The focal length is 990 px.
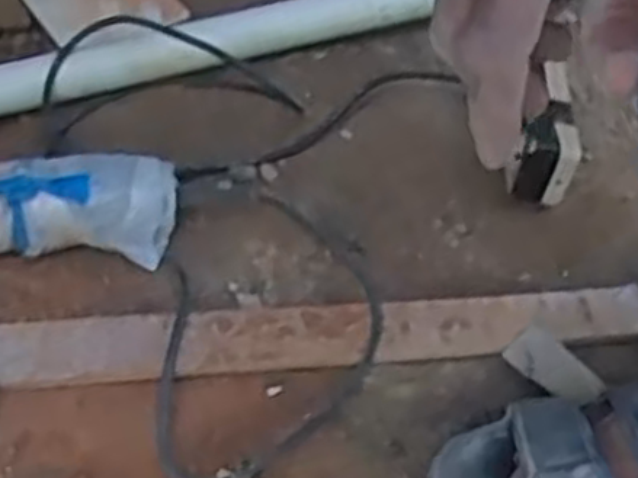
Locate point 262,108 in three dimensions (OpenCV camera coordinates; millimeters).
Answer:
(-50, -116, 881)

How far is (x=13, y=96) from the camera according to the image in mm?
846

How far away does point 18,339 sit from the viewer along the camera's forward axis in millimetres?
670

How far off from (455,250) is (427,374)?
129 mm

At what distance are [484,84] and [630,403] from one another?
31.4 cm

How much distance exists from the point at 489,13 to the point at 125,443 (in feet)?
1.395

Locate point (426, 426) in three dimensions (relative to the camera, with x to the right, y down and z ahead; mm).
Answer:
(70, 123, 651)

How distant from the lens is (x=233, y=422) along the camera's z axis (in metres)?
0.655

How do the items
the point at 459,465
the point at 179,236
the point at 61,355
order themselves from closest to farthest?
the point at 459,465
the point at 61,355
the point at 179,236

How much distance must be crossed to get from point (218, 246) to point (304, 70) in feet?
0.823

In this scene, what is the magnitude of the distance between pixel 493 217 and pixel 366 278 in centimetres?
12.7

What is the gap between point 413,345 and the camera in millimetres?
693

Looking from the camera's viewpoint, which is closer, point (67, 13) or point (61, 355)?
point (61, 355)

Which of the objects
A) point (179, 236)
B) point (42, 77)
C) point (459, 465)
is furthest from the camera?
point (42, 77)

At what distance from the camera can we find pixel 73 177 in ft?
2.358

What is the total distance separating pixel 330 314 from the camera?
70.4 cm

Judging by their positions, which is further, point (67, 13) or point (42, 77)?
point (67, 13)

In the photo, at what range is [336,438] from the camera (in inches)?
25.28

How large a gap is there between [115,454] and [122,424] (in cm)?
2.3

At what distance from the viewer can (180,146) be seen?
85.9cm

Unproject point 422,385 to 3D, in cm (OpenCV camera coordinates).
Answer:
(7.0, 10.0, 67.7)

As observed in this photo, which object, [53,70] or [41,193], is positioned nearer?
[41,193]

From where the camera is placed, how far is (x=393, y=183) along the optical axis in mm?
812
